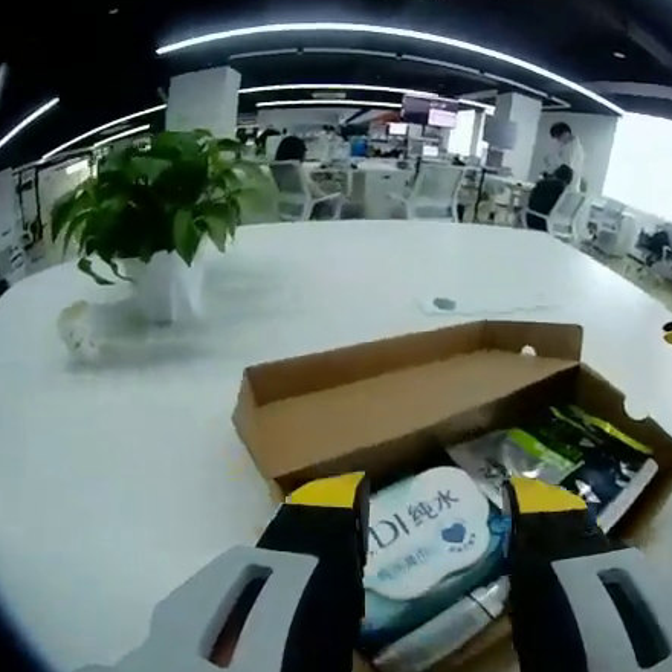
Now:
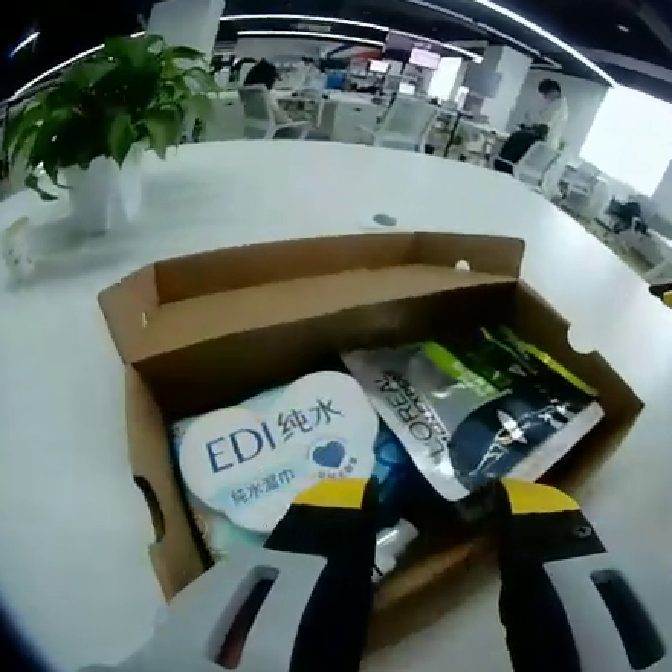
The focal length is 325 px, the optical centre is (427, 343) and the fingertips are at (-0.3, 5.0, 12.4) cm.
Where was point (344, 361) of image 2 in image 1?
[450, 454]
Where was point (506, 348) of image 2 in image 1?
[575, 425]
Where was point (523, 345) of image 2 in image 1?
[588, 419]
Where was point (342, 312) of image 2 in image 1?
[448, 418]
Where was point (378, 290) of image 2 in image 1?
[467, 390]
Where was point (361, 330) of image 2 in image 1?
[461, 427]
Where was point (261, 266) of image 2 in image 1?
[351, 368]
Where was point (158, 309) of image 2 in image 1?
[258, 412]
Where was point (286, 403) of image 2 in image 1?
[412, 497]
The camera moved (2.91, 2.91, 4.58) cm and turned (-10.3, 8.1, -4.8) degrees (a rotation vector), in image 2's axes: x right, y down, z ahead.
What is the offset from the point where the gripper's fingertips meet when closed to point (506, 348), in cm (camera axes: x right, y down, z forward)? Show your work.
Match in image 1: (575, 425)
Lens distortion: too large to triangulate
Depth by eye: about 24.8 cm
Right of the camera = (x - centre x) * depth / focal length = (506 - 427) * 24.8 / 325 = 6.0 cm
Down from the camera = (y - centre y) * depth / focal length = (348 - 343) * 24.8 / 325 = 0.4 cm
From the fingertips = (right, down, depth) - fingertips = (6.0, 0.4, 24.8) - (-0.3, 5.0, 12.4) = (6.3, -4.6, 12.4) cm
Between the fingers? no
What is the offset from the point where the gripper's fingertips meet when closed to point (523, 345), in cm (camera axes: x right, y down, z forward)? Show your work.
Match in image 1: (588, 419)
Lens distortion: too large to triangulate
Depth by eye: about 25.6 cm
Right of the camera = (x - centre x) * depth / focal length = (523 - 427) * 25.6 / 325 = 7.6 cm
Down from the camera = (y - centre y) * depth / focal length = (345 - 343) * 25.6 / 325 = 0.2 cm
From the fingertips = (right, down, depth) - fingertips = (7.6, 0.2, 25.6) - (-0.3, 5.0, 12.4) = (7.9, -4.8, 13.2) cm
Between the fingers? no
